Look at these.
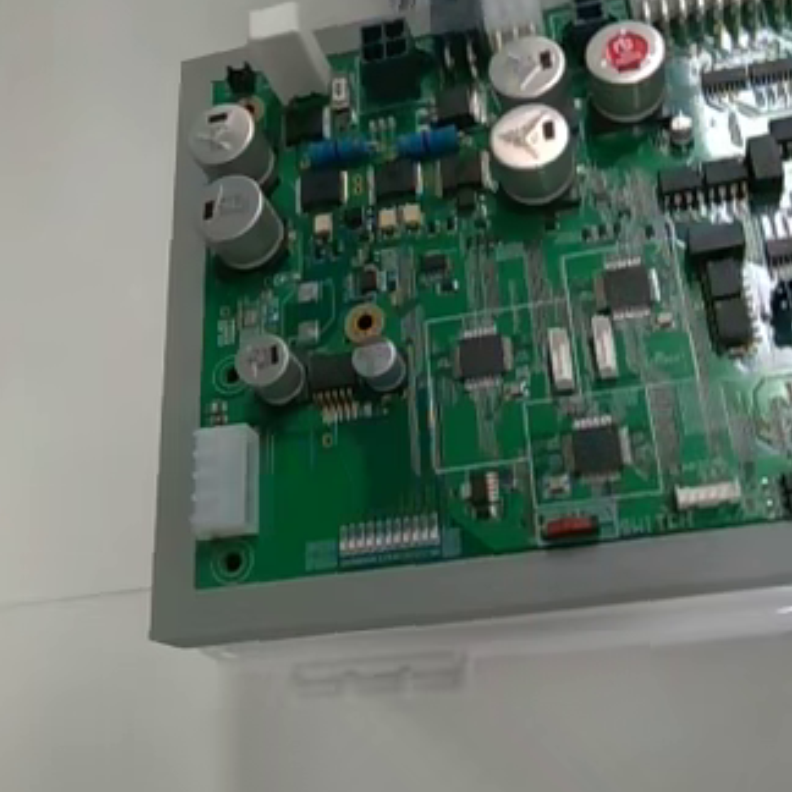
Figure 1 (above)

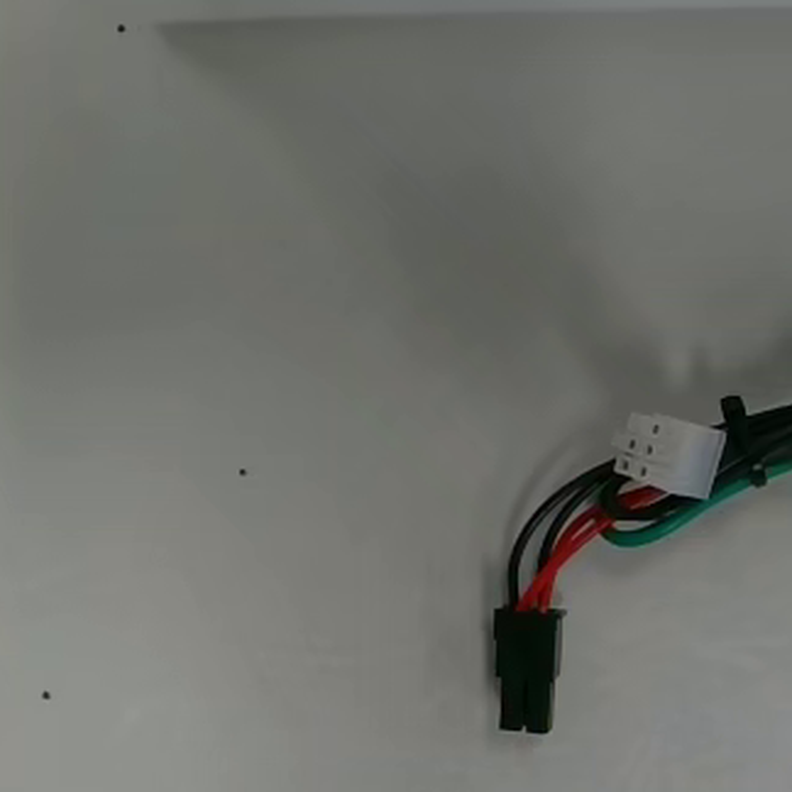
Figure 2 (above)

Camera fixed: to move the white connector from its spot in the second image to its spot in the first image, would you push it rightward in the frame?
No

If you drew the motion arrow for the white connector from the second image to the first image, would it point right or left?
Left

